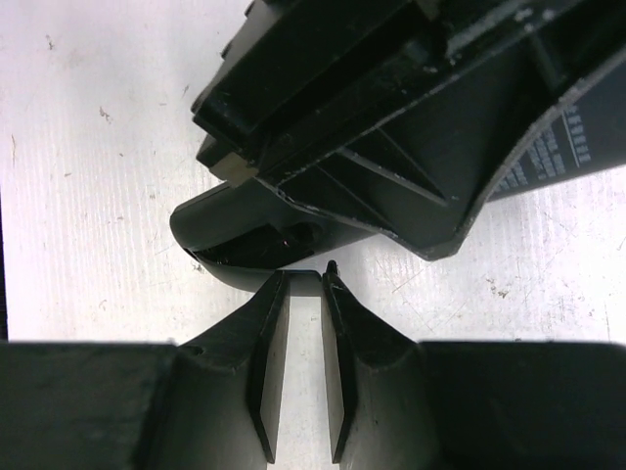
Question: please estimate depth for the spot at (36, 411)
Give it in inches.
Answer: 1.2 inches.

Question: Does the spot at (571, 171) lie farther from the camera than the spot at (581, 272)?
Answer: No.

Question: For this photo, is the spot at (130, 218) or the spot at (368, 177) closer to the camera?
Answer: The spot at (368, 177).

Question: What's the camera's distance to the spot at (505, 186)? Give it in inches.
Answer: 4.4 inches.

